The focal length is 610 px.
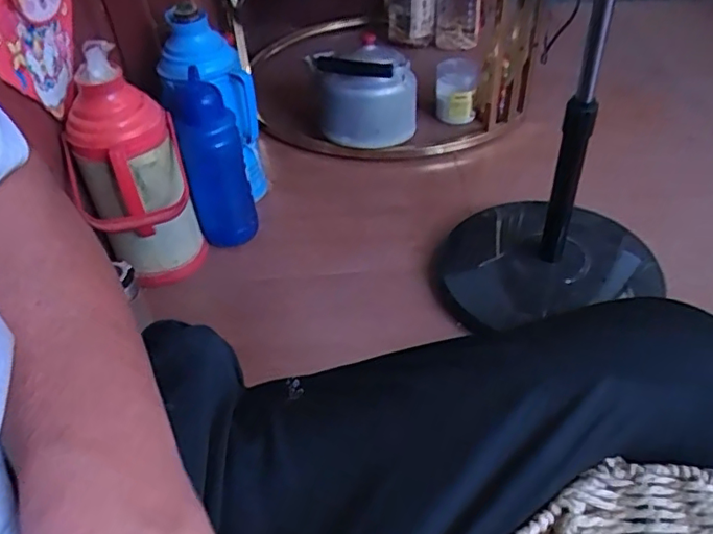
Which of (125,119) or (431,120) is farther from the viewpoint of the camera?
(431,120)

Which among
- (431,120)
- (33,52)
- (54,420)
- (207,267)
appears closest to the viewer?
(54,420)

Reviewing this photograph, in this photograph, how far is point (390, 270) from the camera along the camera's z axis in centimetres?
110.0

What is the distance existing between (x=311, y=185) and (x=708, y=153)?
84.1cm

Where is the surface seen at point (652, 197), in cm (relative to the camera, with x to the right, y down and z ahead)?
(64.9, -15.2, 133.5)

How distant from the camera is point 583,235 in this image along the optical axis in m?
1.063

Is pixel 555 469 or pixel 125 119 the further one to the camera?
pixel 125 119

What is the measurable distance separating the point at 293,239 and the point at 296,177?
7.40 inches

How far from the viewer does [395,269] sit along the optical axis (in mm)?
1098

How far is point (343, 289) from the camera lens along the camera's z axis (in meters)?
1.118

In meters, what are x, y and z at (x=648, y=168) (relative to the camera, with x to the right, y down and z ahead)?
(0.633, -0.214, 1.321)

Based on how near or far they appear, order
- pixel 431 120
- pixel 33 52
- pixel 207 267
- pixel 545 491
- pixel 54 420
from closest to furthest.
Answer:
pixel 54 420 < pixel 545 491 < pixel 33 52 < pixel 207 267 < pixel 431 120

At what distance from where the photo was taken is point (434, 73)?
139.0 cm

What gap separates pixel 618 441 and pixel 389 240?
870mm

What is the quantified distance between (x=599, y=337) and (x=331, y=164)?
1.078 meters

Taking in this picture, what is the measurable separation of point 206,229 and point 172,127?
225 millimetres

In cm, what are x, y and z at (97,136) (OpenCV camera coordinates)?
(-38.2, -19.3, 91.4)

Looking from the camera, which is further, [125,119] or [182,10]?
[182,10]

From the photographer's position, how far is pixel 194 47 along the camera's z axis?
1058 mm

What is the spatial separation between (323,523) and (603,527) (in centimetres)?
13.3

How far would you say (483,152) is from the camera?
54.27 inches

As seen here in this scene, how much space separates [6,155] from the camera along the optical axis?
0.963 ft

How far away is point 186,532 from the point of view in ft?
0.720
